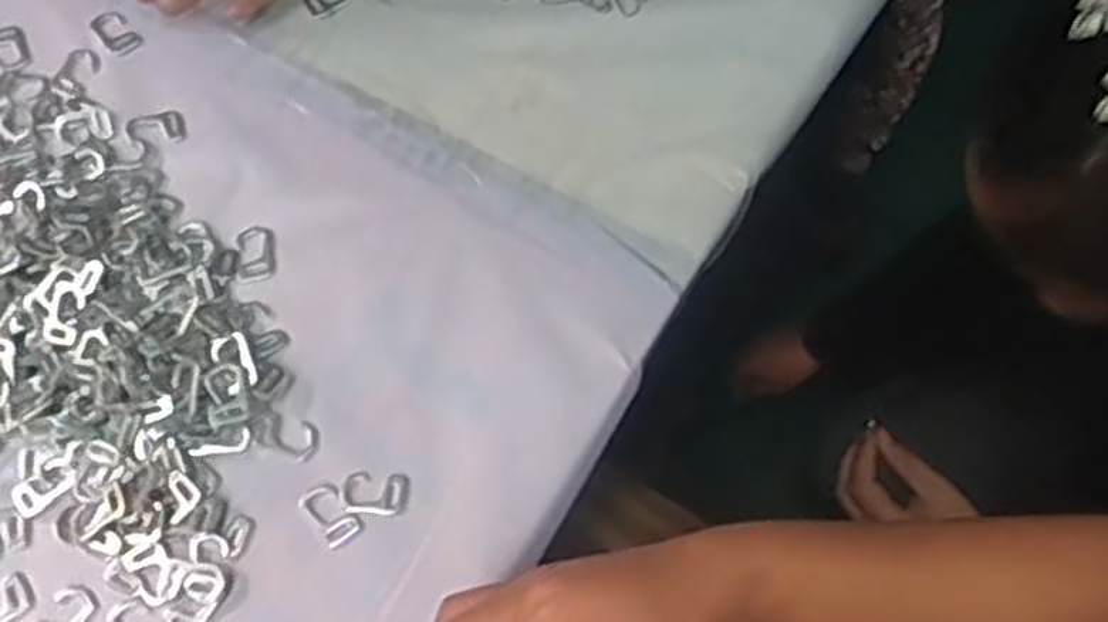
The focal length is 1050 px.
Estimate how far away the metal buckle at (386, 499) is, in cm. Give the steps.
Edge pixels: (342, 492), (408, 496)
True size ≈ 3.2 cm
Apparent size = √((408 - 342)² + (496 - 492)²) = 66 px
Depth = focal length · true size / apparent size = 1050 · 3.2 / 66 = 50.9 cm
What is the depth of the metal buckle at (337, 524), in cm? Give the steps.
Edge pixels: (311, 487), (349, 542)
True size ≈ 3.1 cm
Apparent size = √((349 - 311)² + (542 - 487)²) = 67 px
Depth = focal length · true size / apparent size = 1050 · 3.1 / 67 = 48.6 cm
